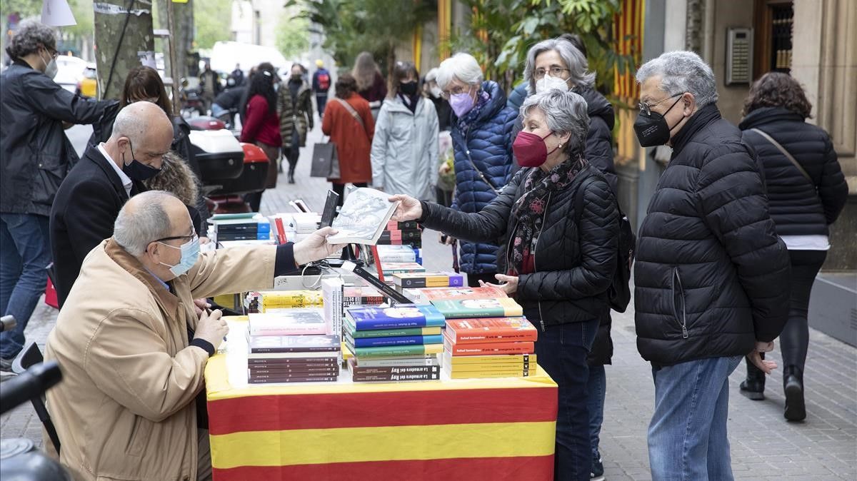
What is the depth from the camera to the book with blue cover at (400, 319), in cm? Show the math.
Edge pixels: (346, 320), (443, 315)
Actual size parallel to the image plane: about 33.2 cm
Size in pixels = sqrt((443 - 346)^2 + (320 - 315)^2) = 97 px
Focal length: about 1050 px
Distance = focal length * actual size / size in pixels = 1050 * 33.2 / 97 = 359.4 cm
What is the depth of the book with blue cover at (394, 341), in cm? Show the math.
Edge pixels: (346, 341), (443, 340)
Actual size parallel to the image plane: about 32.5 cm
Size in pixels = sqrt((443 - 346)^2 + (341 - 340)^2) = 97 px
Distance = focal length * actual size / size in pixels = 1050 * 32.5 / 97 = 351.8 cm
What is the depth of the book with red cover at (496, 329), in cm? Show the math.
Edge pixels: (444, 332), (536, 329)
Actual size parallel to the image plane: about 31.2 cm
Size in pixels = sqrt((536 - 444)^2 + (332 - 329)^2) = 92 px
Distance = focal length * actual size / size in pixels = 1050 * 31.2 / 92 = 356.1 cm
